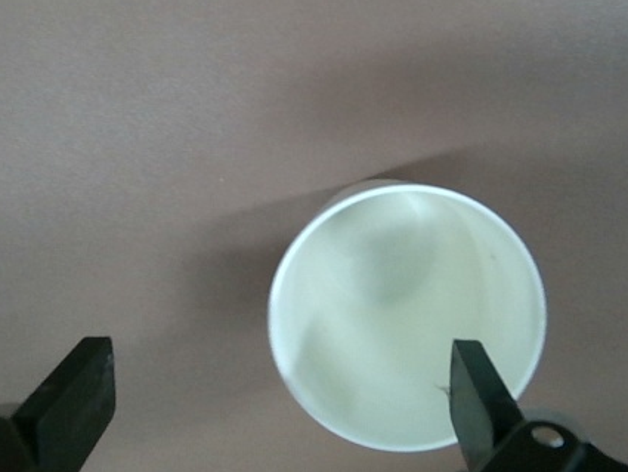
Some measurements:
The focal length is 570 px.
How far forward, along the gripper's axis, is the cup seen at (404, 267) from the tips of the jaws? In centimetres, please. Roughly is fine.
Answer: The forward distance from the fingertips along the gripper's pointing direction to the cup seen at (404, 267) is 8 centimetres.
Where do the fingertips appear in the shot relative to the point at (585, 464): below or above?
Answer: The fingertips appear above the point at (585, 464) in the shot.
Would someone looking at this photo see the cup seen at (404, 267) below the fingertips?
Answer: No.
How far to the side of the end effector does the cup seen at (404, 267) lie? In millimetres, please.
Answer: Laterally, the cup seen at (404, 267) lies away from the gripper tips by 46 millimetres right.
